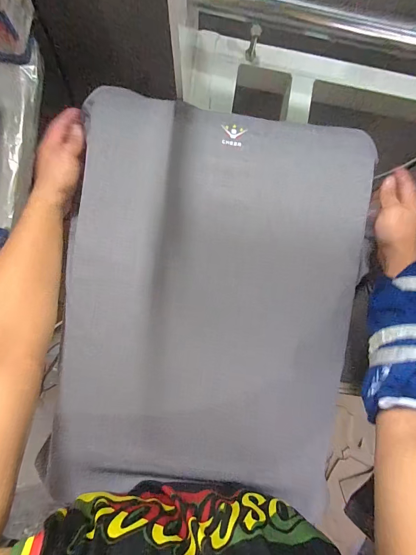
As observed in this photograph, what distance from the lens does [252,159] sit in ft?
1.44

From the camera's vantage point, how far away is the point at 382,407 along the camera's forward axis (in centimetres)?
31.2

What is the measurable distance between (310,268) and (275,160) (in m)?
0.16

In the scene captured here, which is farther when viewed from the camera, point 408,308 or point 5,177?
point 5,177

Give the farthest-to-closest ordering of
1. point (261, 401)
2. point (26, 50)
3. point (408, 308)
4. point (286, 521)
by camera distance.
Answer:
point (26, 50) → point (261, 401) → point (408, 308) → point (286, 521)

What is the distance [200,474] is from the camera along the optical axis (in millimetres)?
406

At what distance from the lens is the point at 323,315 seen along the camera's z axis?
16.81 inches

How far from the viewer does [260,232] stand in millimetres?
433

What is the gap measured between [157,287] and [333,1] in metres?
0.68

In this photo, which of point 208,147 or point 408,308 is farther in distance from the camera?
point 208,147

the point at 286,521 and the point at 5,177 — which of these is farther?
the point at 5,177

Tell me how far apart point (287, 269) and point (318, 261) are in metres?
0.04

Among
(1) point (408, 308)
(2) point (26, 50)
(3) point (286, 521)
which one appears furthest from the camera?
(2) point (26, 50)

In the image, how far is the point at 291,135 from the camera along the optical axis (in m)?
0.45

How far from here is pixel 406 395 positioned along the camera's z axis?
1.002ft

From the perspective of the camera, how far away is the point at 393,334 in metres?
0.35

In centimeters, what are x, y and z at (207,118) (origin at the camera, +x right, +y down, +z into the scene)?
(0.0, -22.1, 44.6)

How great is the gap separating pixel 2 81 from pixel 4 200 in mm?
209

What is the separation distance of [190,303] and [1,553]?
12.08 inches

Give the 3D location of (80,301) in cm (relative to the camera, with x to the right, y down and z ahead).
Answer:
(-17.5, 3.6, 41.0)

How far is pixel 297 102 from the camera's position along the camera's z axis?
57.5 cm

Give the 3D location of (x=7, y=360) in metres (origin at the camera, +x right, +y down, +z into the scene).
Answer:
(-0.194, 0.082, 0.283)

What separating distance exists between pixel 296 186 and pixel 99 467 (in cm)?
48.6
